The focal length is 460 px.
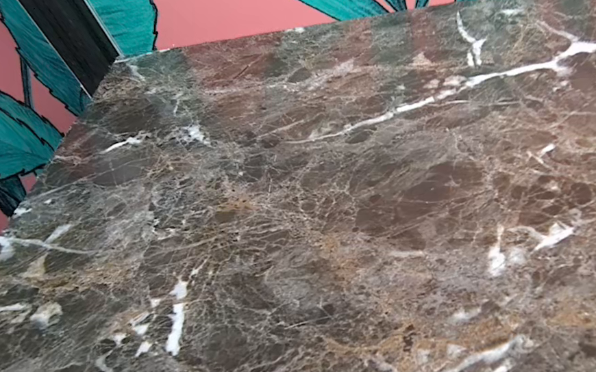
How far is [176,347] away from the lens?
218 mm

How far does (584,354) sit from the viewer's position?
145 millimetres

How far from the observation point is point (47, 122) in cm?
45.1

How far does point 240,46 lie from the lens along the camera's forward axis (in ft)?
1.326

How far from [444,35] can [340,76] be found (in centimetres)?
8.0

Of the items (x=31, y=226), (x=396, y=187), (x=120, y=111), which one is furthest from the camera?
(x=120, y=111)

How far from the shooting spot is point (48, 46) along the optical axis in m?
0.462

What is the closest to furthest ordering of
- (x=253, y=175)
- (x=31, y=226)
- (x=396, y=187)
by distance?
(x=396, y=187) → (x=253, y=175) → (x=31, y=226)

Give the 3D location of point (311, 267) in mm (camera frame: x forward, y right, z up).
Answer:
(223, 7, -37)

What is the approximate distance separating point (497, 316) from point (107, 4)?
420mm

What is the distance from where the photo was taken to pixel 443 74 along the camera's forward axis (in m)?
0.297

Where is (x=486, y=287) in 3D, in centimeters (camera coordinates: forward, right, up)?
(18.0, 7.9, -4.0)

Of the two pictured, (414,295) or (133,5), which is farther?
(133,5)

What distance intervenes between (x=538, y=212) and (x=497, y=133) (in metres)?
0.060

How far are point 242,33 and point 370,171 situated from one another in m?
0.248

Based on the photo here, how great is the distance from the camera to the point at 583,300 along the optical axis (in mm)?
160

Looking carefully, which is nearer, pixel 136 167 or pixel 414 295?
pixel 414 295

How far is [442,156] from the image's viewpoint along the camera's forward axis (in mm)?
245

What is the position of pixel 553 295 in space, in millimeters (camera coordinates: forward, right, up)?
(166, 103, -41)

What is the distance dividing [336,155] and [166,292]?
0.111 metres

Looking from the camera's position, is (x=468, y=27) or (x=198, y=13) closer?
(x=468, y=27)

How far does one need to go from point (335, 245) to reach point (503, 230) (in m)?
0.081

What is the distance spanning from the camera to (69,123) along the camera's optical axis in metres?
0.472
